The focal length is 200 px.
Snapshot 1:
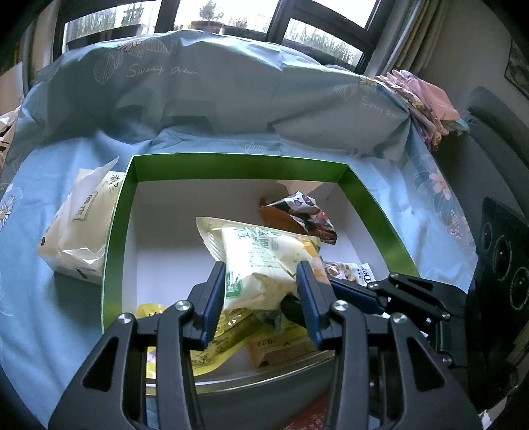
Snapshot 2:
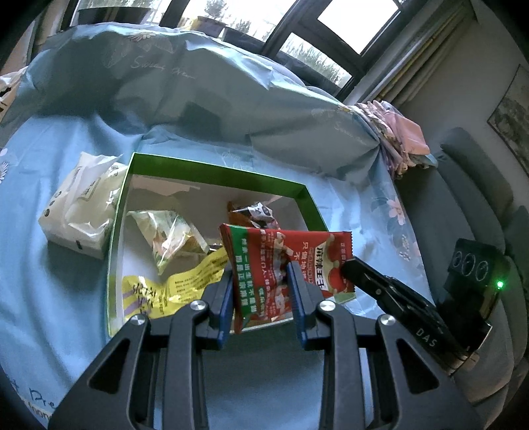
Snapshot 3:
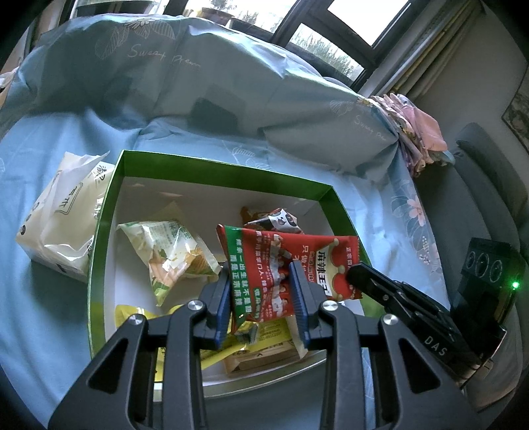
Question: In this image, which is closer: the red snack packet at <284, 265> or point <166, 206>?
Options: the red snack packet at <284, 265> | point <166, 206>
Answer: the red snack packet at <284, 265>

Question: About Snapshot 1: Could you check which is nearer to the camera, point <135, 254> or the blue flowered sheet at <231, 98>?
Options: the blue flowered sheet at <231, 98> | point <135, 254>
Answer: point <135, 254>

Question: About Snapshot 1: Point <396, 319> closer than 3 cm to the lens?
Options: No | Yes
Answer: No

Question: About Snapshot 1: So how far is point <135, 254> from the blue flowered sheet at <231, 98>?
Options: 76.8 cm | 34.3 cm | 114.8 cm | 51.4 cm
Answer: 34.3 cm

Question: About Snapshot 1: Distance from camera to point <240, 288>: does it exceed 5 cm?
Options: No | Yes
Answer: Yes

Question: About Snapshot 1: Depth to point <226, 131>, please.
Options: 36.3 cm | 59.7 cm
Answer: 36.3 cm

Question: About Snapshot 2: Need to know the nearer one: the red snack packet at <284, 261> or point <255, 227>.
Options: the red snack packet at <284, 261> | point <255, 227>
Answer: the red snack packet at <284, 261>

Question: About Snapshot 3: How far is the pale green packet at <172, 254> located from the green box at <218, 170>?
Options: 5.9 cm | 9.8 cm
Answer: 9.8 cm

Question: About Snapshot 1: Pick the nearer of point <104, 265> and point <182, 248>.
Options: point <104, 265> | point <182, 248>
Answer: point <104, 265>

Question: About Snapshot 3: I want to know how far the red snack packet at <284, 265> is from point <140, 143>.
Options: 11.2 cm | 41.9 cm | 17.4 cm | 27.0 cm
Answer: 27.0 cm

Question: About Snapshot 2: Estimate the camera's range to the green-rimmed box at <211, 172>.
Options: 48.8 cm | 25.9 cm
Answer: 25.9 cm

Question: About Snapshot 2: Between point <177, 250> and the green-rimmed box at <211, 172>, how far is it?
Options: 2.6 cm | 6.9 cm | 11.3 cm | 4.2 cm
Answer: 11.3 cm

